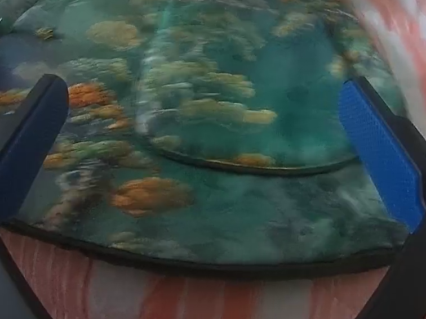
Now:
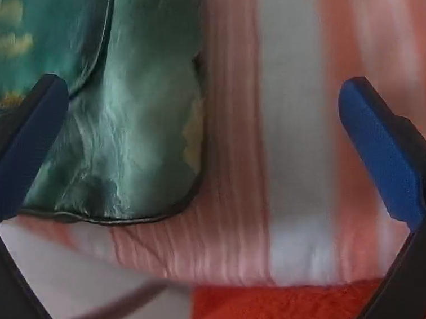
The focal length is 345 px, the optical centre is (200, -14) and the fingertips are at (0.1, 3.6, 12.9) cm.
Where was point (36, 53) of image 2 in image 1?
[284, 128]
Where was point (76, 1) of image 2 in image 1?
[330, 100]
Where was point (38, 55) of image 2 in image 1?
[287, 131]
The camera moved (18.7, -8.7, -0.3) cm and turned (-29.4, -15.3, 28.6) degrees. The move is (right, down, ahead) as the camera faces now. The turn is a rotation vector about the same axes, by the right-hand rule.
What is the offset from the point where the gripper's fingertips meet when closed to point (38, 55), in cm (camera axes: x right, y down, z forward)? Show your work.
Same point in image 1: (287, 131)
Lens distortion: too large to triangulate
Depth ≈ 16.1 cm
Right of the camera ≈ -8.3 cm
Down from the camera ≈ 3.6 cm
From the fingertips = (right, down, depth) - fingertips = (-8.3, 3.6, 16.1) - (0.1, 3.6, 12.9) = (-8.4, 0.0, 3.2) cm
Between the fingers? no
